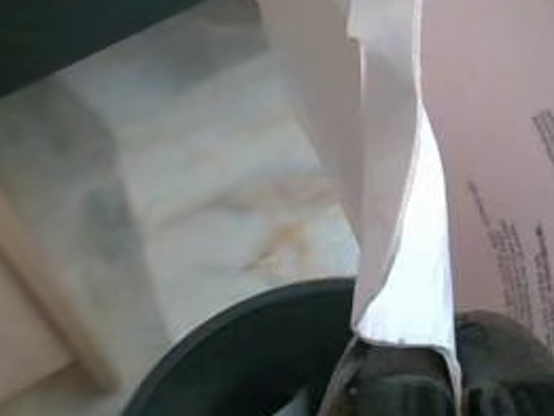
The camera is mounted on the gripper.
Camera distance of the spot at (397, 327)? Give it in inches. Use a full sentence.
The camera sees the spot at (397, 327) at a depth of 3 in.

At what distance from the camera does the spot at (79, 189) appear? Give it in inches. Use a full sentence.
The depth of the spot at (79, 189) is 33 in.

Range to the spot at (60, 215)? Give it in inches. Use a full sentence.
The spot at (60, 215) is at a depth of 33 in.

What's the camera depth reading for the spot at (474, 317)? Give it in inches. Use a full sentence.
The spot at (474, 317) sits 3 in from the camera.

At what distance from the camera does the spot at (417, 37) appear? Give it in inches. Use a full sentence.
Judging by eye, the spot at (417, 37) is 4 in from the camera.

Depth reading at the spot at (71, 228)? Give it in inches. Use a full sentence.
Measured from the camera, the spot at (71, 228) is 33 in away.

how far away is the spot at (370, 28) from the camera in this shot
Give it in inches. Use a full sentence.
The image puts the spot at (370, 28) at a depth of 4 in.

